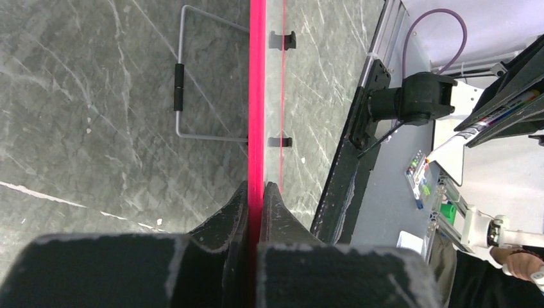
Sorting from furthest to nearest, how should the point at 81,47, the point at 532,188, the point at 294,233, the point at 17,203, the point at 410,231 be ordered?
the point at 532,188
the point at 410,231
the point at 81,47
the point at 17,203
the point at 294,233

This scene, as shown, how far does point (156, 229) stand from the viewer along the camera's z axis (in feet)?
1.03

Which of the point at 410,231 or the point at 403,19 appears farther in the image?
the point at 410,231

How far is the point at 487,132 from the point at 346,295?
26.6 centimetres

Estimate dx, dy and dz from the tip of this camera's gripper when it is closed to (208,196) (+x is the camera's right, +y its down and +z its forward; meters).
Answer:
(-0.074, 0.034, 0.206)

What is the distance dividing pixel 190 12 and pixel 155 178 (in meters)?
0.20

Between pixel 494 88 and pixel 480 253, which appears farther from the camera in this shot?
pixel 480 253

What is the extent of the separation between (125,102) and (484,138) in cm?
34.0

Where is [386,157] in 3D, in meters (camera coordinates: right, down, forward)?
(0.267, 0.004, 0.640)

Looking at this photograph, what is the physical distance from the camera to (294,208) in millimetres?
458

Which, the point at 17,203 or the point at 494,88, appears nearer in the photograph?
the point at 17,203

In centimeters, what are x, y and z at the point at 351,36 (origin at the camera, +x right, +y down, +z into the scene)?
(15.6, -23.2, 53.9)

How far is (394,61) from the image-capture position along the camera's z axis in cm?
65.0

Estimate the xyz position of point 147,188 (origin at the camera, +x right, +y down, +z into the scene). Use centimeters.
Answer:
(-13.7, 3.7, 30.6)

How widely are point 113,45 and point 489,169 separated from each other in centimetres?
215.9

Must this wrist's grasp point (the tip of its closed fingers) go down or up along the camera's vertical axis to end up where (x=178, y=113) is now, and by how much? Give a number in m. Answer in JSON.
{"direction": "up", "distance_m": 0.066}

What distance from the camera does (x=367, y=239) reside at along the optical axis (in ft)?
1.97

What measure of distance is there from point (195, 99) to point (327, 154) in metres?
0.27

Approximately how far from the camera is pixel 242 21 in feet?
1.24

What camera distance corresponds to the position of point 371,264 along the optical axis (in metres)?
0.03

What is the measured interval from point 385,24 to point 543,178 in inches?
70.61

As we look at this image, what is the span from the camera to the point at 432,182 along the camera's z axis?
2.669 feet

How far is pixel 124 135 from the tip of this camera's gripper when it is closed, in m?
0.21

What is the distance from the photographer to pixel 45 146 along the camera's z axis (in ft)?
0.81

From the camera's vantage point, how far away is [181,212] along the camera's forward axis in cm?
33.2

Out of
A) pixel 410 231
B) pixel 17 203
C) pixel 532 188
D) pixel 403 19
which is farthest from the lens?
pixel 532 188

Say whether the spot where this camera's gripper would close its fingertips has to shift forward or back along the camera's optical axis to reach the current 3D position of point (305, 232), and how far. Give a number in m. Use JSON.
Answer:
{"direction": "back", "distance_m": 0.068}
